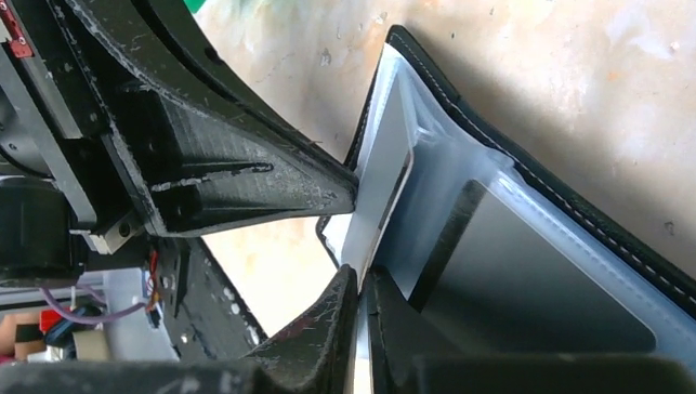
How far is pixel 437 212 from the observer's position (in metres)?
0.144

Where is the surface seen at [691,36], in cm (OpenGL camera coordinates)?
(7.5, 3.5, -9.8)

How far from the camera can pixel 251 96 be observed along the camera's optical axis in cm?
18.9

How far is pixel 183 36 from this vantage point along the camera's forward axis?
18.2 centimetres

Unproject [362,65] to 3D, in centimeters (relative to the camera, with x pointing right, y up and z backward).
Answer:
(0.6, 5.6, -20.0)

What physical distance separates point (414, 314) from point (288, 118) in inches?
6.92

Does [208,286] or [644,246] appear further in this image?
[208,286]

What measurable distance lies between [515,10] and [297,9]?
5.50 inches

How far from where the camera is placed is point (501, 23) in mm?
140

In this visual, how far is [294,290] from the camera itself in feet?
0.831

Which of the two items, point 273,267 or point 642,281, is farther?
point 273,267

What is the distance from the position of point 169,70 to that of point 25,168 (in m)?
0.088

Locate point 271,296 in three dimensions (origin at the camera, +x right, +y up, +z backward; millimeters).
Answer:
(-45, -58, -277)

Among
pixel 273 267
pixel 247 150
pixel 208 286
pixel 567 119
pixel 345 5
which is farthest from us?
pixel 208 286

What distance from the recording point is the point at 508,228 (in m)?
0.123

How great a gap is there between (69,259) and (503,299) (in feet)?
1.316

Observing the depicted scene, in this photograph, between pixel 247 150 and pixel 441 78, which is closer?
pixel 441 78

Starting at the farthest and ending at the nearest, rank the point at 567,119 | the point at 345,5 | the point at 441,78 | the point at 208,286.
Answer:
the point at 208,286 → the point at 345,5 → the point at 441,78 → the point at 567,119

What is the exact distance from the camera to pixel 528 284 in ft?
0.392

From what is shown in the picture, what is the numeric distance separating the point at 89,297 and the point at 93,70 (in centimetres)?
70.1

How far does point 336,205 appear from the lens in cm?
18.5

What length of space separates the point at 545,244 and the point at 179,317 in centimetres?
36.9

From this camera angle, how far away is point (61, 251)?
40.2 centimetres
